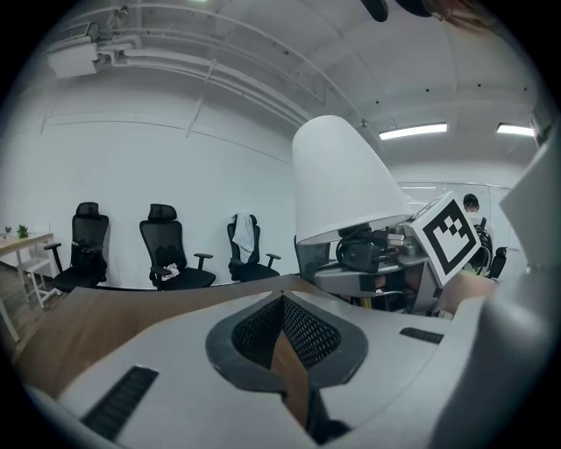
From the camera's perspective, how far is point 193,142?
1315 millimetres

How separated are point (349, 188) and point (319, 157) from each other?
62 mm

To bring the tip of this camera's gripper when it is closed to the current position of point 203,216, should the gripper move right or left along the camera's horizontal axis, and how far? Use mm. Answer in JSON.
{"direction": "left", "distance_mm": 943}

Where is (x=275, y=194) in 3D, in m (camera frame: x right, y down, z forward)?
(-0.071, -0.527, 2.081)

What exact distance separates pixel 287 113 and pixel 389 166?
266.0 cm

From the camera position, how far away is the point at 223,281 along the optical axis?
1665mm

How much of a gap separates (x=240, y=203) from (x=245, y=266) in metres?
0.850

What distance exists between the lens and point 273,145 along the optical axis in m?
1.999

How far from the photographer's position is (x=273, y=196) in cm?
206.7

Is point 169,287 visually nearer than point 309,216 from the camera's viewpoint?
No

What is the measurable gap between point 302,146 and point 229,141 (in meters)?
1.908

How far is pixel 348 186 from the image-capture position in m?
0.127

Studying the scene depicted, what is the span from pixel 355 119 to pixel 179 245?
3.852m

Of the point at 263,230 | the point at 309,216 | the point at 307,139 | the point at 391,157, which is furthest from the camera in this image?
the point at 391,157

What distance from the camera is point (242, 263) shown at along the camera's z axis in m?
1.330

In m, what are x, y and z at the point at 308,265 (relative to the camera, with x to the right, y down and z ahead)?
(0.271, 0.371, 1.244)

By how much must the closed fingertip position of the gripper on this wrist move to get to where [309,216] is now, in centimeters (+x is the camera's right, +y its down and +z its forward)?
(2.7, -6.6, 4.3)

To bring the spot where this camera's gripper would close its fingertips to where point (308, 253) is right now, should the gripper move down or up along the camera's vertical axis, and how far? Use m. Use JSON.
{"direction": "down", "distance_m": 0.207}

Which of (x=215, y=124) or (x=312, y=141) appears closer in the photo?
(x=312, y=141)

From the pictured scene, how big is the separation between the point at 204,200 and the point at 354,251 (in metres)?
1.723

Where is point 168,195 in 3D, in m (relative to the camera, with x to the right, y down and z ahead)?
(-1.270, -0.356, 1.232)

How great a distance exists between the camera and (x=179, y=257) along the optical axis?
4.119 ft

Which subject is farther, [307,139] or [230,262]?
[230,262]

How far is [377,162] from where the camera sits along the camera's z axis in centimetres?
13.1

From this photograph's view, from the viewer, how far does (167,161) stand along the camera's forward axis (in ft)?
3.860

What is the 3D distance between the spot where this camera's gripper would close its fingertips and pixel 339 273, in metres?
0.074

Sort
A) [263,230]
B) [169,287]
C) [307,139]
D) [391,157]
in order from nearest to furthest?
[307,139] < [169,287] < [263,230] < [391,157]
